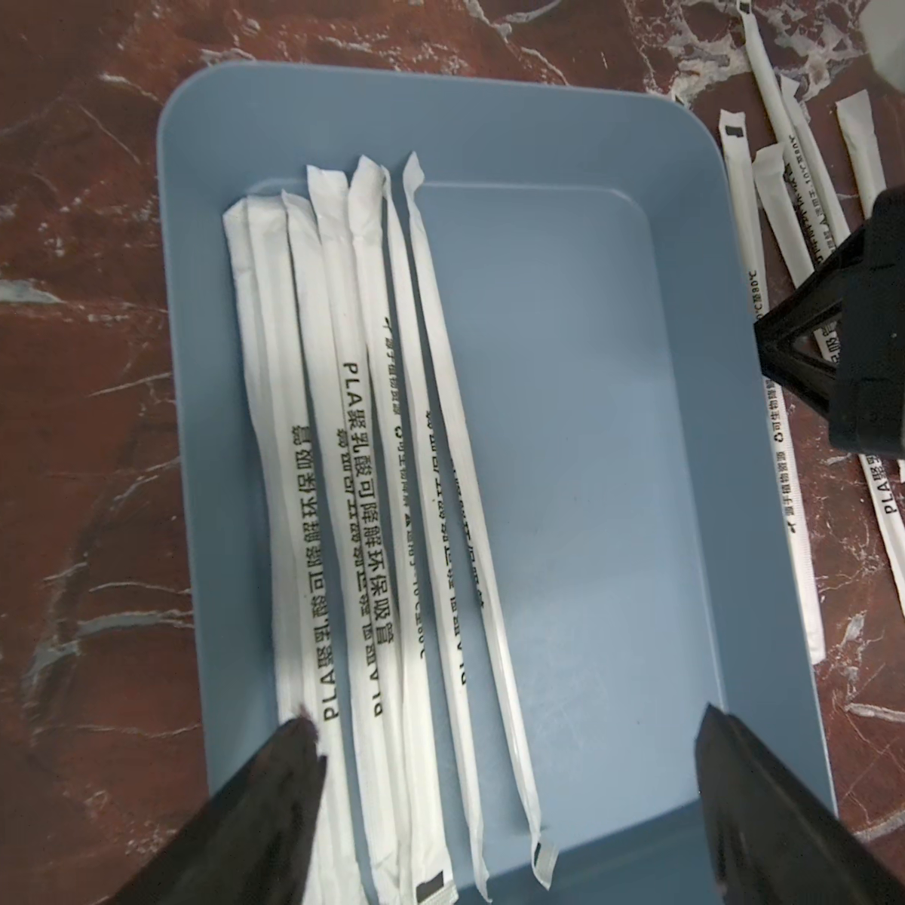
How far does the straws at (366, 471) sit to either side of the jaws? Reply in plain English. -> Compared with the fingertips, the straws at (366, 471) sits off to the side by 4.8 centimetres left.
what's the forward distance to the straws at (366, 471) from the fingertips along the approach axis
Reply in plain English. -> To be level with the straws at (366, 471), the gripper must still advance 8.9 centimetres.
